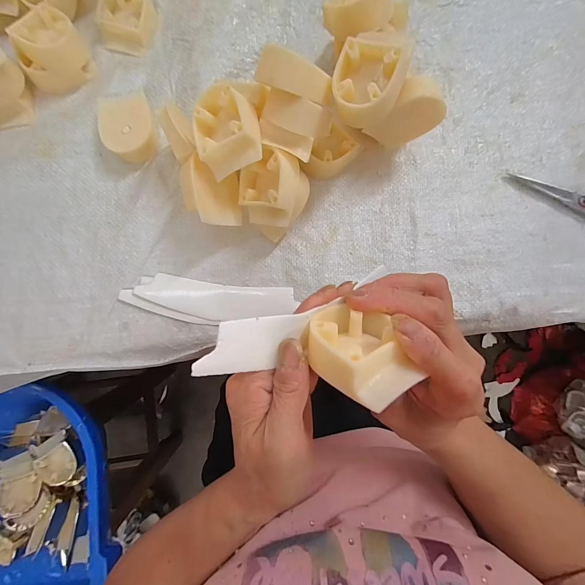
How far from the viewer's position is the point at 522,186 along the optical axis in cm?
30.1

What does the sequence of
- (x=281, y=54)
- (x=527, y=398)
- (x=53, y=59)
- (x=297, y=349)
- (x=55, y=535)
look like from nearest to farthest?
(x=297, y=349)
(x=281, y=54)
(x=53, y=59)
(x=55, y=535)
(x=527, y=398)

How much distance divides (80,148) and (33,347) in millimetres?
197

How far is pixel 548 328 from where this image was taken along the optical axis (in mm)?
977

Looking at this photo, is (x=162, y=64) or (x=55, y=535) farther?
(x=55, y=535)

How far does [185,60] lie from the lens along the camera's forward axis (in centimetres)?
29.7

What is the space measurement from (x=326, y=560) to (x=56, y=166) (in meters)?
0.395

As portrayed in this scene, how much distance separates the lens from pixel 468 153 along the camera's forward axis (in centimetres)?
30.5

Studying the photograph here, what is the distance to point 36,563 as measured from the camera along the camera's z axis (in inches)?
19.52

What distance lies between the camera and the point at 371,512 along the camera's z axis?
0.733 feet

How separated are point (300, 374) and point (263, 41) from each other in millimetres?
338

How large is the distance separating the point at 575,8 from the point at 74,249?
58.0cm

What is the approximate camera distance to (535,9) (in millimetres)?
324

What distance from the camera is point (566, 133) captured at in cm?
31.1

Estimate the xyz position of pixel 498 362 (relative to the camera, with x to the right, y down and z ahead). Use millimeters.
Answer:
(687, 232, 994)

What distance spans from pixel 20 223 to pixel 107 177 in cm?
9.1

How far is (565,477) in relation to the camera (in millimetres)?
807

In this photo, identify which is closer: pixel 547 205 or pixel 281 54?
pixel 281 54

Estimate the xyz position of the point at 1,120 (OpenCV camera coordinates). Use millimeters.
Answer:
(-288, -171, 295)

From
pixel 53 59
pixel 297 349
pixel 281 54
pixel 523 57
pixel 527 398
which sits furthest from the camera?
pixel 527 398

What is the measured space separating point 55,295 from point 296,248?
0.231 m

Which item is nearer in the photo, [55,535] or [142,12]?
[142,12]

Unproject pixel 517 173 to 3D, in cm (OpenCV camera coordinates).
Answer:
(23.0, -12.2, 30.4)
